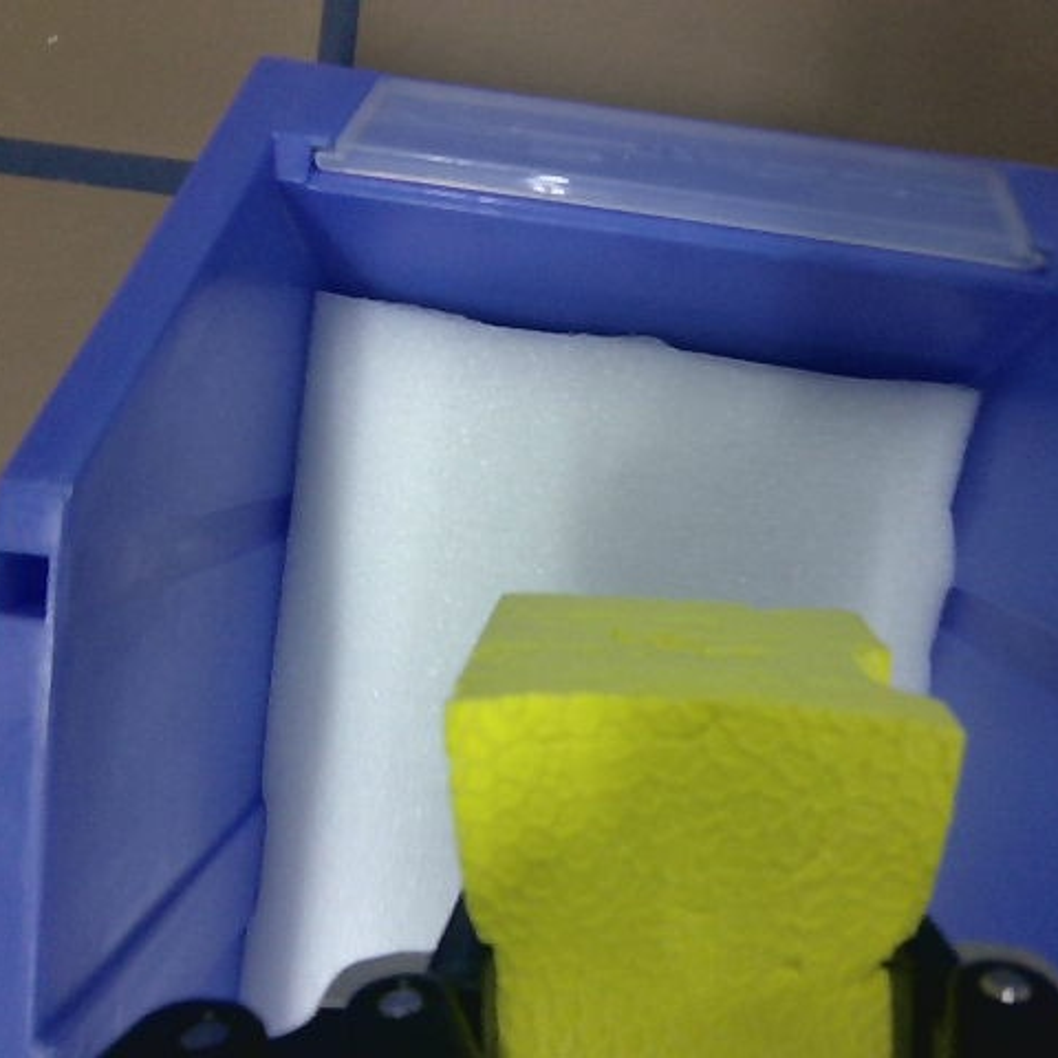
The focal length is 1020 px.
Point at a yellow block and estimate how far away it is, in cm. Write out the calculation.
Pixel: (702, 794)
Endpoints: (457, 826), (946, 826)
Size in the image = 946 − 457 = 489 px
Actual size ≈ 5.8 cm
Depth = focal length × actual size ÷ size in the image = 1020 × 5.8 ÷ 489 = 12.1 cm
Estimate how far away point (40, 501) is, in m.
0.156
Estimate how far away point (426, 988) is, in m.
0.111
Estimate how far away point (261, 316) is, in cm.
22.3
